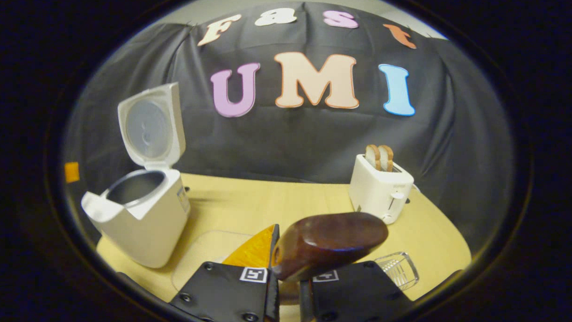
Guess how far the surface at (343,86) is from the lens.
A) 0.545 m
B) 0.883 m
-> A)
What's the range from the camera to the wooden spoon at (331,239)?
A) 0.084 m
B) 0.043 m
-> B)
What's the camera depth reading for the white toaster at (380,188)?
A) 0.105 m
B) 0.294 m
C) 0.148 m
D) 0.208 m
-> B)
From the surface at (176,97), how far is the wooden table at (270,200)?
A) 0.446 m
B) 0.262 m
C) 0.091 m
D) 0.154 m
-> A)
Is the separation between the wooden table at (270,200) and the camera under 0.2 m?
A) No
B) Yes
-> A)
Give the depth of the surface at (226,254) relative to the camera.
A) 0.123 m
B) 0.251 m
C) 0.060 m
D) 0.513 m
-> B)
